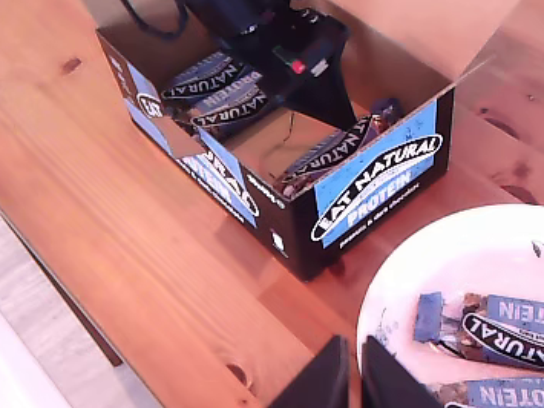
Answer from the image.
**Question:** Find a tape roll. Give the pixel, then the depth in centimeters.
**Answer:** No tape roll in view, so I can't say.

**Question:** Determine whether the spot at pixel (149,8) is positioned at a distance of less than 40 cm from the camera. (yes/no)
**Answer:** no

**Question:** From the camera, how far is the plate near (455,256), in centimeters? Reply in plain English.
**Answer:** The image puts the plate near (455,256) at a depth of 43.4 cm.

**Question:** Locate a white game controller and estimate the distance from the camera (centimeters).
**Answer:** I don't see a white game controller.

